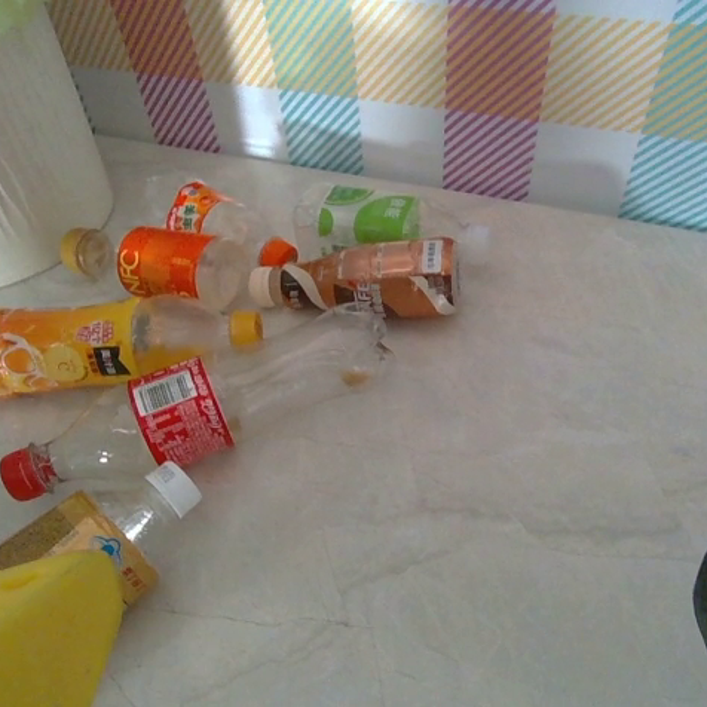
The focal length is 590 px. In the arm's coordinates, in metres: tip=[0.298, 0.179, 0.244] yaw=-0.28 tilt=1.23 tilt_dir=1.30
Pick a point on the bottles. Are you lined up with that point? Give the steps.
Bottles: at (183, 419)
Spot straight below the gripper: below the picture
Error right in the picture ≈ -0.132 m
Error up in the picture ≈ 0.173 m
Picture right, in the arm's axes = (cos(yaw), sin(yaw)) = (cos(-0.28), sin(-0.28)) = (0.961, -0.276)
Picture up, in the arm's axes = (-sin(yaw), cos(yaw)) = (0.276, 0.961)
Move = error right * picture right + error up * picture up = -0.132 * (0.961, -0.276) + 0.173 * (0.276, 0.961) = (-0.079, 0.203) m
Target = tip + move = (0.298, 0.179) + (-0.079, 0.203) = (0.219, 0.382) m
Length of the move = sqrt((-0.079)^2 + 0.203^2) = 0.218 m
Lined up (within 0.02 m)? 0.218 >= 0.02, so no
